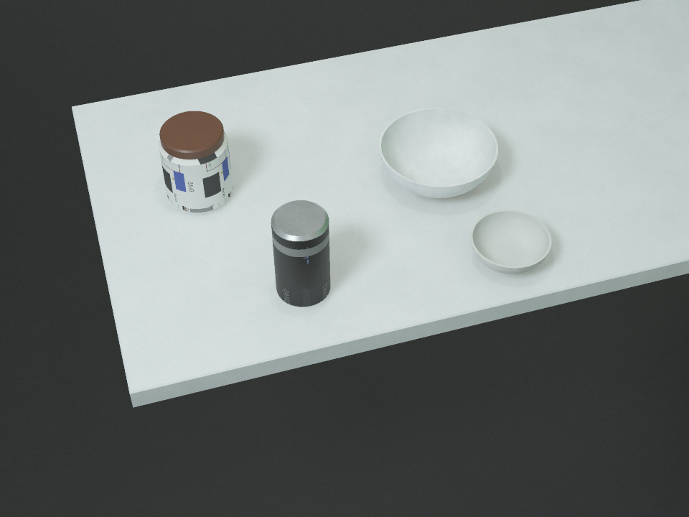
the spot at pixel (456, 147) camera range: 1.5 metres
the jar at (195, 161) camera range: 1.4 metres
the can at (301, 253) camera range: 1.2 metres
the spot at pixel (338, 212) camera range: 1.4 metres
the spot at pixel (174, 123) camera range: 1.4 metres
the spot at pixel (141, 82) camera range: 2.7 metres
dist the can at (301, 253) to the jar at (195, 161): 0.2 metres
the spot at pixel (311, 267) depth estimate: 1.3 metres
